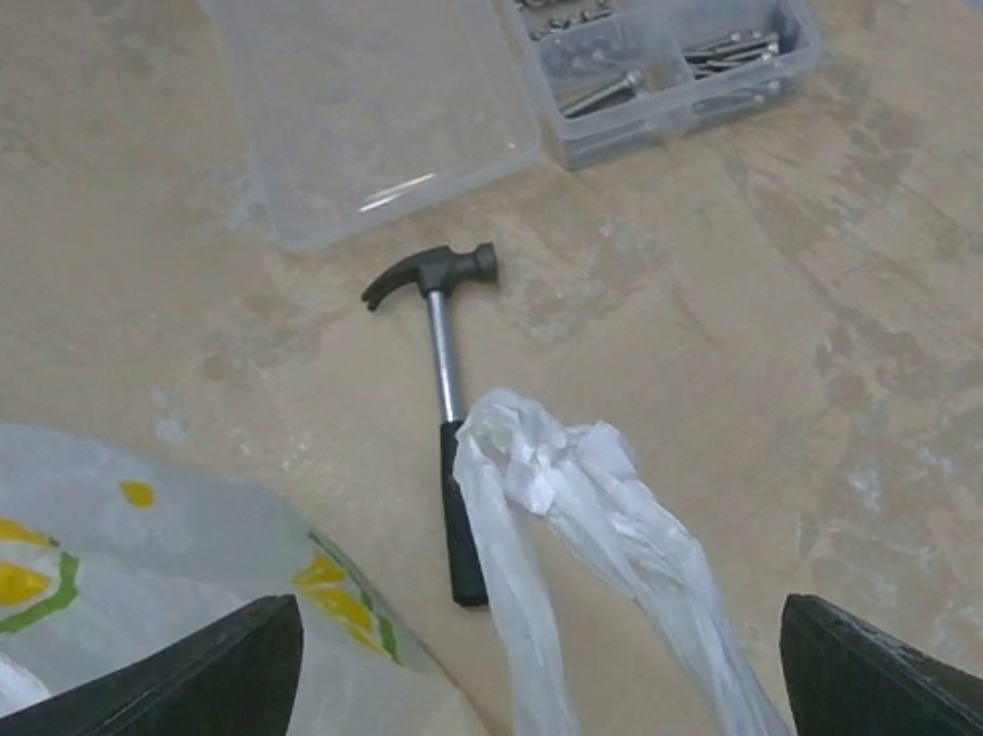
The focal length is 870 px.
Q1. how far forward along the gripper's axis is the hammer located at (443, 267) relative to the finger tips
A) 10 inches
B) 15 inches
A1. A)

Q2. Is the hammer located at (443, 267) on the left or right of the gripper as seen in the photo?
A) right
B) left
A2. B)

